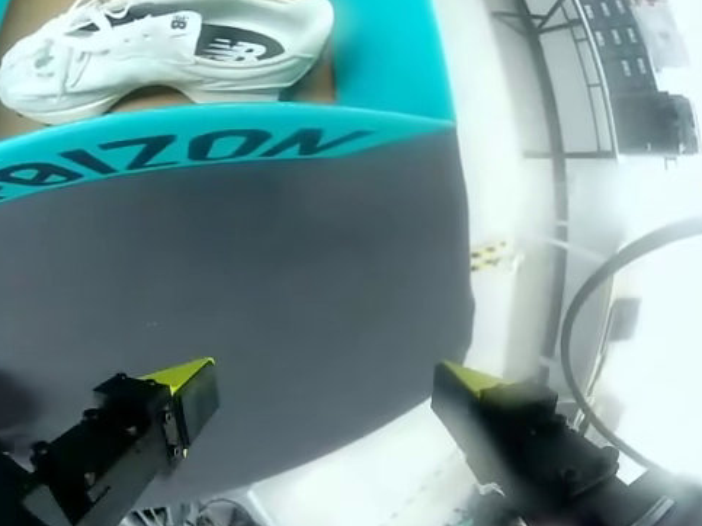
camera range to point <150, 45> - 4.7 inches
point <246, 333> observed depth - 11.4 inches
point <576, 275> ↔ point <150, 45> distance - 112.8 inches
